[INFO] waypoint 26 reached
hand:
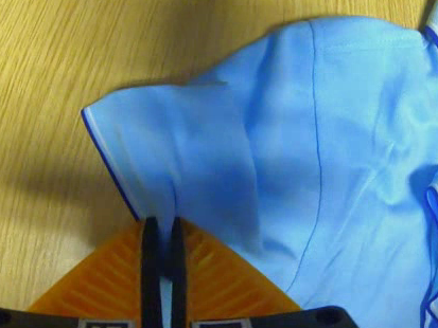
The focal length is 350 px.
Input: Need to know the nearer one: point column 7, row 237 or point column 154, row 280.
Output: Point column 154, row 280
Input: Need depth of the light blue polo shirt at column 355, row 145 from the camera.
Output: 172 mm
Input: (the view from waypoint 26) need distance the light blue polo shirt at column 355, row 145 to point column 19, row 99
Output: 180 mm
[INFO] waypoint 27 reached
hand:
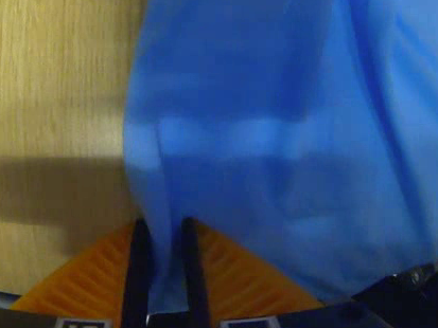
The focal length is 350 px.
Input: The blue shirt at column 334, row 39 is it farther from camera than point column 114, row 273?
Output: Yes
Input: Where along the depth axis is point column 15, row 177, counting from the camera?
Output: 141 mm
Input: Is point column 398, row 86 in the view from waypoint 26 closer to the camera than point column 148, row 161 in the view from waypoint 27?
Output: No
